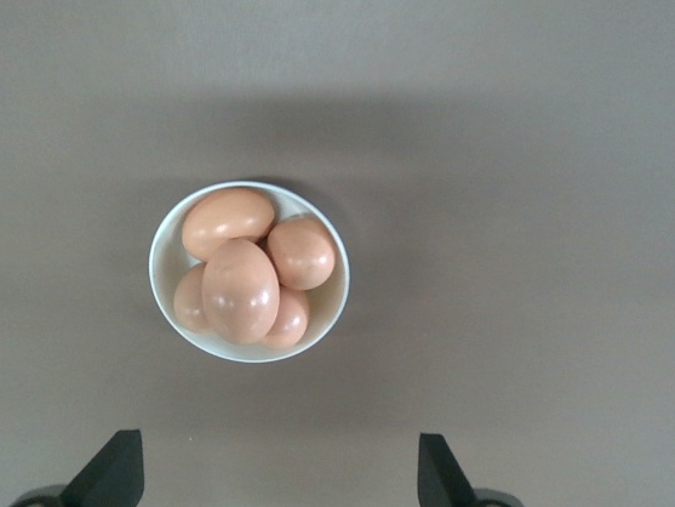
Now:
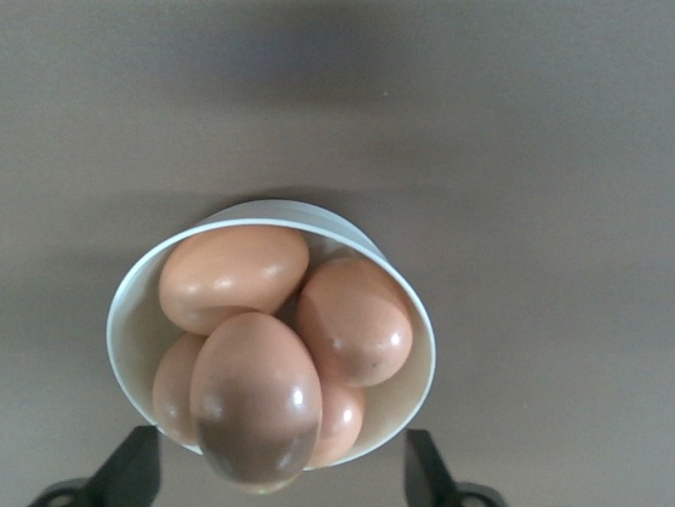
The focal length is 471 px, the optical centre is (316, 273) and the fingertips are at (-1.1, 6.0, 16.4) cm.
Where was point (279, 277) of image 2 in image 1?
[255, 225]
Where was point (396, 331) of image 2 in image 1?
[325, 254]
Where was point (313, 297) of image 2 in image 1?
[275, 234]
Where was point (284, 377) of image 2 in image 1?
[258, 276]
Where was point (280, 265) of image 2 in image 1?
[256, 217]
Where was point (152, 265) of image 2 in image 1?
[179, 216]
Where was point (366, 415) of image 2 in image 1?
[309, 322]
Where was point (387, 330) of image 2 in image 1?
[319, 252]
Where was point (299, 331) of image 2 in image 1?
[267, 253]
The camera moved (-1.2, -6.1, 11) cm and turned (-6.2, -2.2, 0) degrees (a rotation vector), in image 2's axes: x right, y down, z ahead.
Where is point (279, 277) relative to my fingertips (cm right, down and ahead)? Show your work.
In image 1: (255, 225)
Lens distortion: small
Corrected for the turn = (255, 225) rotated by (6.2, 2.2, 0) degrees = (272, 173)
Parallax in y = 173 - 277 = -104 px
Pixels from centre = 173 - 273 = -100 px
Depth = (focal length × move down - pixels from centre × move ahead) / parallax = (471 × (-6.1) - (-100) × 11) / (-104) = (-2873.1 - (-1100)) / (-104) = -1773.1 / (-104) = 17.0 cm
Right of the camera = (x - centre x) × depth / focal length = (279 - 316) × 17.0 / 471 = -1.3 cm
Down from the camera = (y - centre y) × depth / focal length = (277 - 273) × 17.0 / 471 = 0.1 cm
From the fingertips = (right, down, depth) - fingertips = (-1.3, 0.1, 17.0) - (-1.1, 6.0, 16.4) = (-0.2, -5.9, 0.6) cm
Would the fingertips close on that exact spot? no
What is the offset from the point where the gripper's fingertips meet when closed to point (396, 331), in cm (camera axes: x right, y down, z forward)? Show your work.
In image 1: (325, 254)
Lens distortion: small
Corrected for the turn = (325, 254) rotated by (6.2, 2.2, 0) degrees = (343, 202)
Parallax in y = 202 - 331 = -129 px
Pixels from centre = 202 - 273 = -71 px
Depth = (focal length × move down - pixels from centre × move ahead) / parallax = (471 × (-6.1) - (-71) × 11) / (-129) = (-2873.1 - (-781)) / (-129) = -2092.1 / (-129) = 16.2 cm
Right of the camera = (x - centre x) × depth / focal length = (396 - 316) × 16.2 / 471 = 2.8 cm
Down from the camera = (y - centre y) × depth / focal length = (331 - 273) × 16.2 / 471 = 2.0 cm
From the fingertips = (right, down, depth) - fingertips = (2.8, 2.0, 16.2) - (-1.1, 6.0, 16.4) = (3.9, -4.0, -0.2) cm
Would the fingertips close on that exact spot? no
